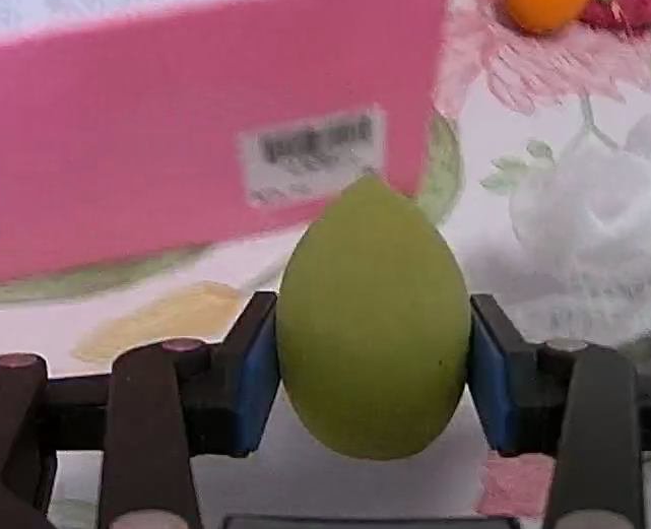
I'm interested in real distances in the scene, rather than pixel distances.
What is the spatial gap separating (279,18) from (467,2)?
194 millimetres

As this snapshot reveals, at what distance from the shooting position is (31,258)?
0.260m

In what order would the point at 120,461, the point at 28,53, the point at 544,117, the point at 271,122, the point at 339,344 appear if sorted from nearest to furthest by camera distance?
the point at 120,461 < the point at 339,344 < the point at 28,53 < the point at 271,122 < the point at 544,117

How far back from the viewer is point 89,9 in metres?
0.356

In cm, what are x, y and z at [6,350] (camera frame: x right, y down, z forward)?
(-11.3, 3.4, 25.4)

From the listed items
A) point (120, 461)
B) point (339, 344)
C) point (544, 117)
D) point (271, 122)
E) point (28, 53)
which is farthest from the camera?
point (544, 117)

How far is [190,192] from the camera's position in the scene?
0.251 m

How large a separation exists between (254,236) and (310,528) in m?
0.219

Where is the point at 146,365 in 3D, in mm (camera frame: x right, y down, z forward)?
(-26, 15, 108)

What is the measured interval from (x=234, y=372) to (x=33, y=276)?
0.180 metres

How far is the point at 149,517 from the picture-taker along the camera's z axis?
0.070m

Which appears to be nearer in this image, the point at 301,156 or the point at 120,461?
the point at 120,461

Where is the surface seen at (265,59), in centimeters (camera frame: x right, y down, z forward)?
(-1.7, -5.8, 21.1)

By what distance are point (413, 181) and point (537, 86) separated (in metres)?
0.092

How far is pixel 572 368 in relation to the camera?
0.105 m

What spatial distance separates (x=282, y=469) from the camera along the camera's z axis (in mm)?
231

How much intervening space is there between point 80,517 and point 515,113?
23.6 cm

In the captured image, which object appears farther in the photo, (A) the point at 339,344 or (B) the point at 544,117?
(B) the point at 544,117

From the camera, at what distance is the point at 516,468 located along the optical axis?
0.228 meters

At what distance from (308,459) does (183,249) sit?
0.302 ft

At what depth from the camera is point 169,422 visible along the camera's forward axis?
9.1cm

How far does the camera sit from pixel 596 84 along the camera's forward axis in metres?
0.326

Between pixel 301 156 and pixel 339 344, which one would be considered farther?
pixel 301 156
